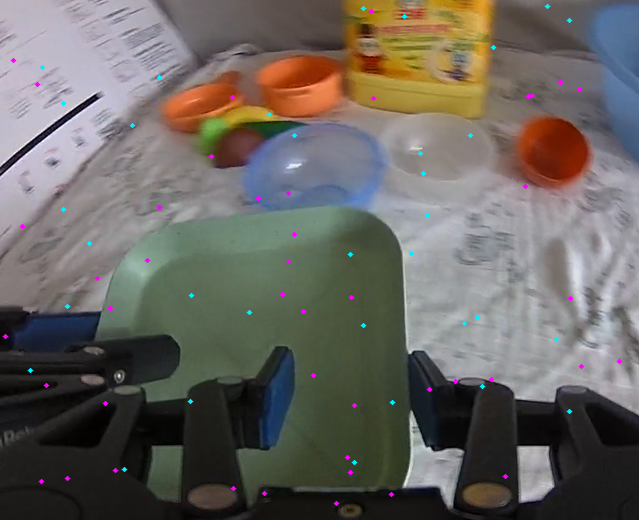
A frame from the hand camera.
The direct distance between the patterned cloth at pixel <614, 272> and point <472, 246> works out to 11.1 cm.
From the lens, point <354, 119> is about 46.5 cm away.
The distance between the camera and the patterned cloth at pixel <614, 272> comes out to 29.3 cm.
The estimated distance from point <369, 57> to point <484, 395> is 42.1 cm.
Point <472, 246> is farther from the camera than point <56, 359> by 19.8 cm.
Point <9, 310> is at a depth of 16.6 cm.
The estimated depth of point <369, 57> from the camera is 43.9 cm.
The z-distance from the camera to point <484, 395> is 8.8 cm.
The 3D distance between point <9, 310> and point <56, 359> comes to 5.9 cm.
